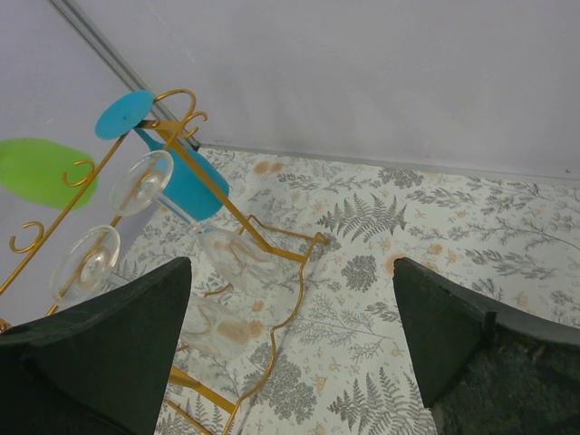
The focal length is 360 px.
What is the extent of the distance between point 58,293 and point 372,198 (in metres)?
0.48

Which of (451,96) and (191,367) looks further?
(191,367)

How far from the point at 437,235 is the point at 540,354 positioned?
50.8 centimetres

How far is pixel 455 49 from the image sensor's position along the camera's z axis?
424mm

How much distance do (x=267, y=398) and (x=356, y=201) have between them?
0.35 m

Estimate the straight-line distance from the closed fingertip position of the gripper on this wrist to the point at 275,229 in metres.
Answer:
0.52

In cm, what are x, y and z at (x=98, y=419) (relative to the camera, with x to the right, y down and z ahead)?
(-4.5, 4.5, 8.0)

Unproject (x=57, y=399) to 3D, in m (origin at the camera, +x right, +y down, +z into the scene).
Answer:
(-0.045, 0.034, 0.067)

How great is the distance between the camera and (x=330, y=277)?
572 millimetres

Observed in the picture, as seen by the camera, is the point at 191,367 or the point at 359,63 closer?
the point at 359,63

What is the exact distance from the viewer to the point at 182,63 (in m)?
0.69

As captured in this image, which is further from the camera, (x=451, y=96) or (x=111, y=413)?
(x=451, y=96)

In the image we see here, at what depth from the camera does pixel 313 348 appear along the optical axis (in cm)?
51.9

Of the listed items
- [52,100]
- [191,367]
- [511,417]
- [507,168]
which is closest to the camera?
[511,417]

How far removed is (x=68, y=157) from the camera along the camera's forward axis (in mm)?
379

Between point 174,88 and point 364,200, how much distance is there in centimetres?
48.9

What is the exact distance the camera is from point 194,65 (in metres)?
0.67

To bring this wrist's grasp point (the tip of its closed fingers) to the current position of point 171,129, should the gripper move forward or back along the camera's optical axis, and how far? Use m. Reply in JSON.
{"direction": "forward", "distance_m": 0.208}

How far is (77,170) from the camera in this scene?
36.8 cm

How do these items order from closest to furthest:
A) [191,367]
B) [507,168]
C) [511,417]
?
[511,417] → [507,168] → [191,367]

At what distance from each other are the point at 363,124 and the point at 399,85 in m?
0.11

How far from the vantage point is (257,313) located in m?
0.59

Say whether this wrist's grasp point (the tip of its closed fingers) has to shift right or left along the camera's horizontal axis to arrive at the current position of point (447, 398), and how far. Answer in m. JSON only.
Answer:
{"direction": "right", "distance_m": 0.043}

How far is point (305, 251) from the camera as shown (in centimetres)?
61.8

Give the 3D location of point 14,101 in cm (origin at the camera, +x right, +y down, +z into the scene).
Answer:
(-51.6, -22.3, 64.9)

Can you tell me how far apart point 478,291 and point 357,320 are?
0.17 metres

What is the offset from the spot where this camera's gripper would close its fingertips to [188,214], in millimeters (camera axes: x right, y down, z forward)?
(-103, -26, 202)
